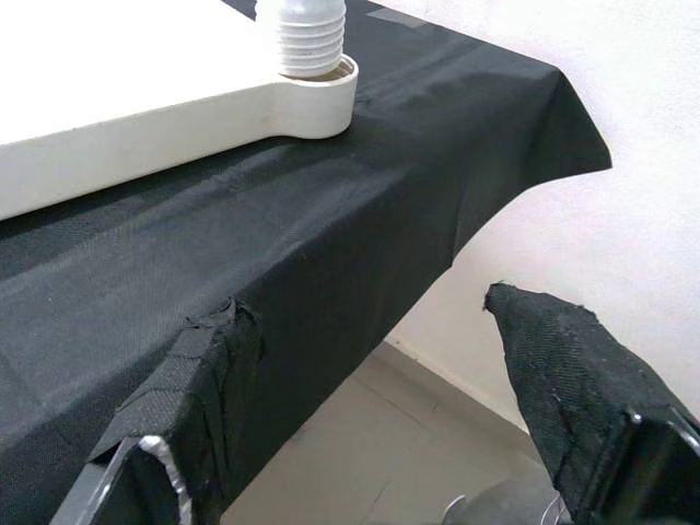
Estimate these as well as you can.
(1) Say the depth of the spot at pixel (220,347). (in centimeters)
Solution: about 8.2 centimeters
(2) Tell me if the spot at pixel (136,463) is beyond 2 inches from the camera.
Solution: yep
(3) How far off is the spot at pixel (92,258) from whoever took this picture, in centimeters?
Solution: about 20.2 centimeters
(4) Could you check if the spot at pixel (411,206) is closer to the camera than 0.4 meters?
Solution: yep
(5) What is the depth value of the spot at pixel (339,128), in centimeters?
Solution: about 28.8 centimeters
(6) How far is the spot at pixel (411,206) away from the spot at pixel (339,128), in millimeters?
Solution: about 69 millimeters
